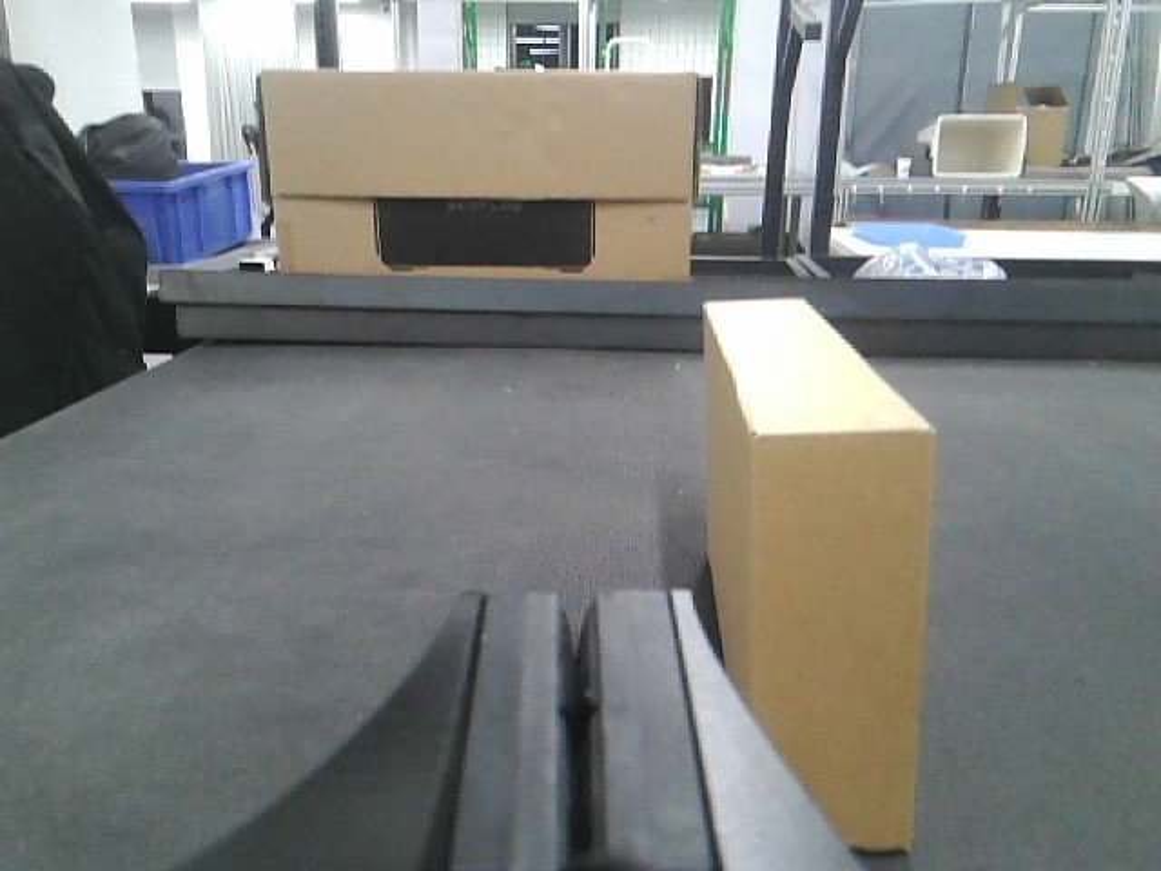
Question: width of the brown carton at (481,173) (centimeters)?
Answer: 21.2 cm

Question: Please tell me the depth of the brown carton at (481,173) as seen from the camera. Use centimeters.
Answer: 97.5 cm

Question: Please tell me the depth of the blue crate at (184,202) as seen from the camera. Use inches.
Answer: 63.2 in

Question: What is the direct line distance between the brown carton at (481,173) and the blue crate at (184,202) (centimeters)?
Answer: 87.1 cm

